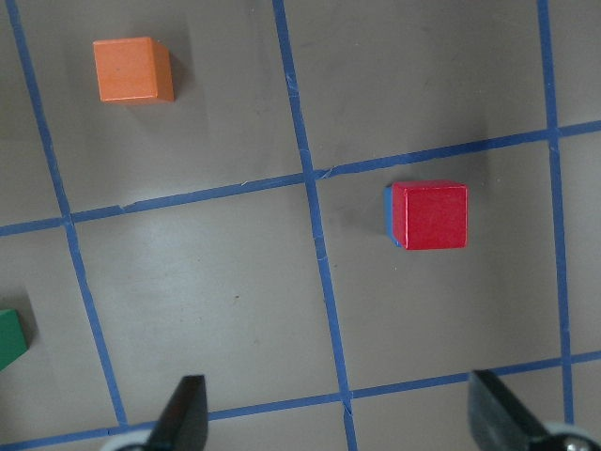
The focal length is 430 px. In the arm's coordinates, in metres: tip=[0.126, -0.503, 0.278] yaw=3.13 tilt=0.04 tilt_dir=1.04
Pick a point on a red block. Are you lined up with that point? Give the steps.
Red block: pixel (430, 215)
Going straight down, the gripper lands at: (320, 248)
Offset right in the picture ≈ 0.083 m
Offset up in the picture ≈ 0.043 m
Picture right, in the arm's axes = (cos(yaw), sin(yaw)) = (cos(3.13), sin(3.13)) = (-1.000, 0.012)
Picture up, in the arm's axes = (-sin(yaw), cos(yaw)) = (-0.012, -1.000)
Move = offset right × picture right + offset up × picture up = 0.083 × (-1.000, 0.012) + 0.043 × (-0.012, -1.000) = (-0.084, -0.042) m
Goal = tip + move = (0.126, -0.503) + (-0.084, -0.042) = (0.042, -0.545) m
Distance to move = √((-0.084)² + (-0.042)²) = 0.094 m
Lined up (within 0.02 m)? 0.094 ≥ 0.02, so no
